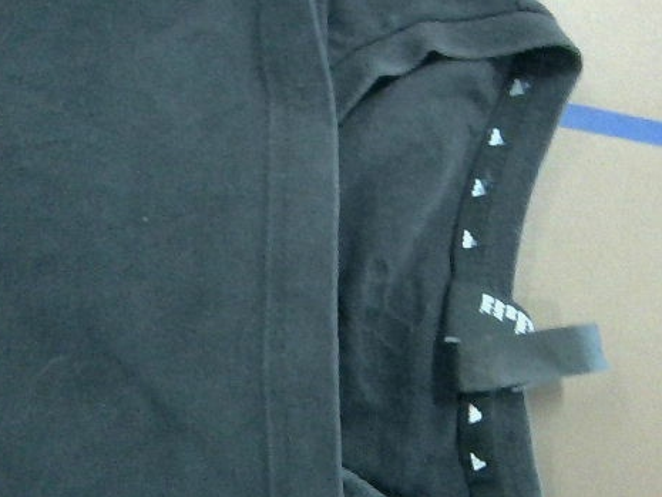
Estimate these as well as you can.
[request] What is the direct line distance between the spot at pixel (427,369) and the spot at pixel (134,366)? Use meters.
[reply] 0.094 m.
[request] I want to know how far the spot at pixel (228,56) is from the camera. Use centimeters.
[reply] 21.8 cm.
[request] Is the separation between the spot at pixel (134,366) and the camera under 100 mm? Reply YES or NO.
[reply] NO.
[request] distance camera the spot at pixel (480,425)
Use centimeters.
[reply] 21.9 cm.
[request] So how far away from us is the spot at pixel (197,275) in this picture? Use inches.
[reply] 8.0 in.
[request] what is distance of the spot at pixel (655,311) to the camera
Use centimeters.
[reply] 25.1 cm.
